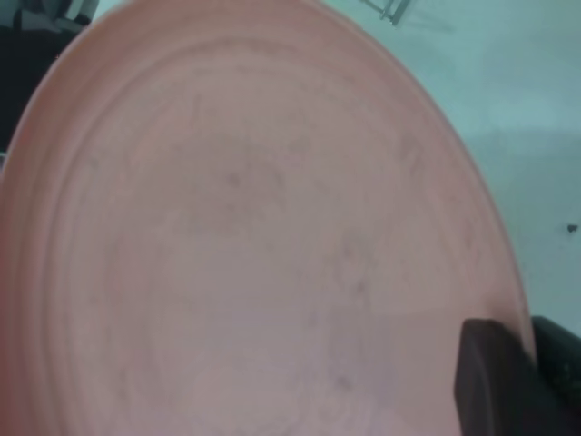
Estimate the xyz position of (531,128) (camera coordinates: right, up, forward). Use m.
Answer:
(0.126, 0.048, 0.285)

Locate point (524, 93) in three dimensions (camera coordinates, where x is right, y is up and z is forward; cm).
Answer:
(12.4, 6.8, 29.1)

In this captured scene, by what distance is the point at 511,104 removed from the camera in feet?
0.967

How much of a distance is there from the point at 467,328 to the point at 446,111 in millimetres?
227

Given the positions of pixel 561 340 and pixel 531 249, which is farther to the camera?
pixel 531 249

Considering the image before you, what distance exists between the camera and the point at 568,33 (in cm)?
27.8

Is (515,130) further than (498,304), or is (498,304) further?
(515,130)

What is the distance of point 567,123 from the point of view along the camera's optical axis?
10.70 inches

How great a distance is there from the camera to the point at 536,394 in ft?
0.307

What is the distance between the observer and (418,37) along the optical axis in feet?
1.140

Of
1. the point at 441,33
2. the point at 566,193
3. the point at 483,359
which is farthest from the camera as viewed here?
the point at 441,33

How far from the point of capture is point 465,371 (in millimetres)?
116

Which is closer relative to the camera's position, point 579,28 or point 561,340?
point 561,340

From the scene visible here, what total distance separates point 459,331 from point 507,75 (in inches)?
8.57

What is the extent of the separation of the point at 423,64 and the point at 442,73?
16mm

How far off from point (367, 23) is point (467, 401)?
319 mm

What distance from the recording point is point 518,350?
10.9 cm

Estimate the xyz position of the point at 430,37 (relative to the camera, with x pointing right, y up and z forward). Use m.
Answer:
(0.089, 0.113, 0.340)

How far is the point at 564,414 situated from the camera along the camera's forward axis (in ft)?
0.287

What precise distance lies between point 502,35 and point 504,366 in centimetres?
25.3

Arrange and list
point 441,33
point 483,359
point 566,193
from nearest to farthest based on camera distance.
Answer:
point 483,359 < point 566,193 < point 441,33

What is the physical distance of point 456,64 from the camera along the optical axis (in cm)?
32.4

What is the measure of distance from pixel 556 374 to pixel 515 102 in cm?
21.5
